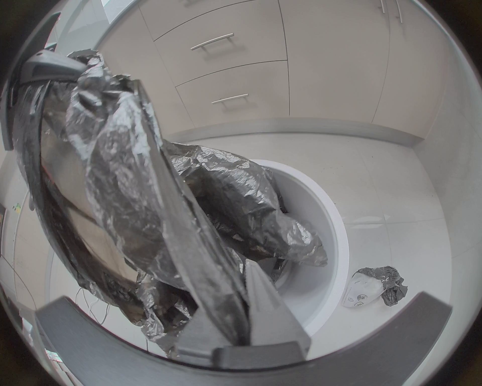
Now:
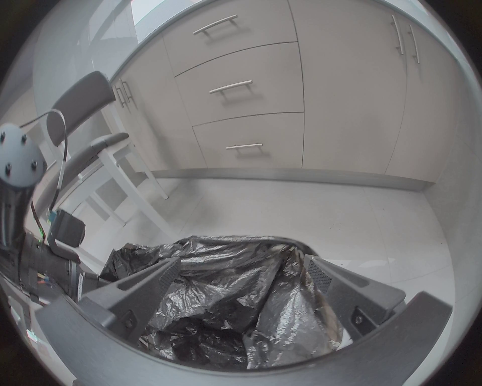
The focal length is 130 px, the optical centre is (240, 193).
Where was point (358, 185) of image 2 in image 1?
[347, 135]
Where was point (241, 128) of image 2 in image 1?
[226, 81]
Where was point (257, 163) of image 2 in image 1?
[245, 116]
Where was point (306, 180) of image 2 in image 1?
[295, 131]
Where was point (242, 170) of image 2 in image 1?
[230, 126]
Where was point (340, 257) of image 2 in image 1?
[333, 197]
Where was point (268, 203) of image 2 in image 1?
[259, 153]
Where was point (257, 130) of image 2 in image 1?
[242, 81]
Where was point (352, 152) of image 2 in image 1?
[338, 99]
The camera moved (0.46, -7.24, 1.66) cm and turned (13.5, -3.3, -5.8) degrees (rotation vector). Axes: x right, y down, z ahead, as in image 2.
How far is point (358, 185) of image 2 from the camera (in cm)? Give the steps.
In image 1: (347, 135)
Lens distortion: too large to triangulate
Estimated depth ≈ 50.3 cm
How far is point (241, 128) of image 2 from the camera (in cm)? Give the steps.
In image 1: (226, 81)
Lens distortion: too large to triangulate
Estimated depth ≈ 46.6 cm
